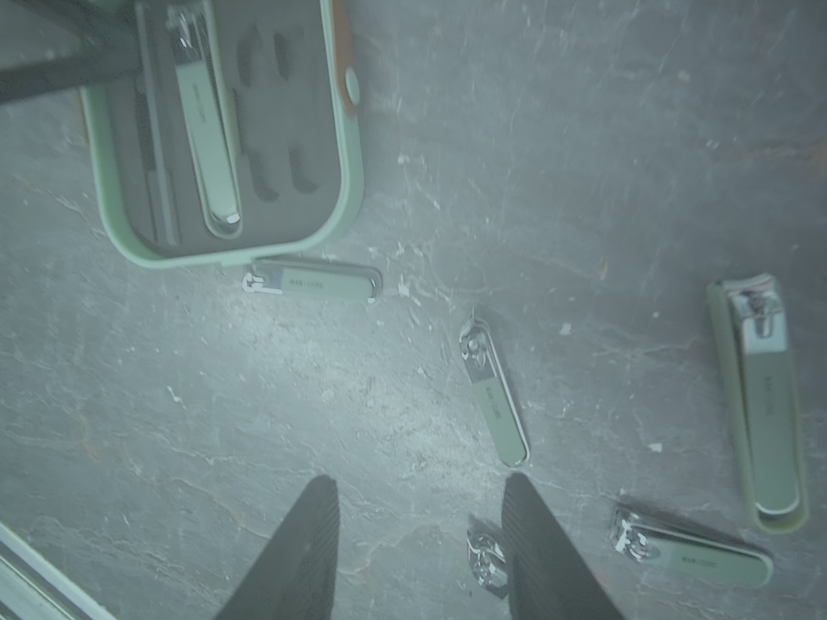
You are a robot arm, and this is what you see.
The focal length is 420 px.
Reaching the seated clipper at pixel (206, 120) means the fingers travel 3.6 inches left, 2.4 inches up and 4.7 inches forward.
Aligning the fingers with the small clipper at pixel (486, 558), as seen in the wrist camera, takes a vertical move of 3.5 inches down.
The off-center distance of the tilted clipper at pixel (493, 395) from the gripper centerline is 1.1 inches right.
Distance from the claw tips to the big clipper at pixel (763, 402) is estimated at 5.1 inches.
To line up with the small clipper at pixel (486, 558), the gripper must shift right.
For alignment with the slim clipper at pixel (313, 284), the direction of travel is left.
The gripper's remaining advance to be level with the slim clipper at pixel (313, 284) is 3.7 inches.
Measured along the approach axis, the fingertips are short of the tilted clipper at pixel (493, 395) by 2.7 inches.
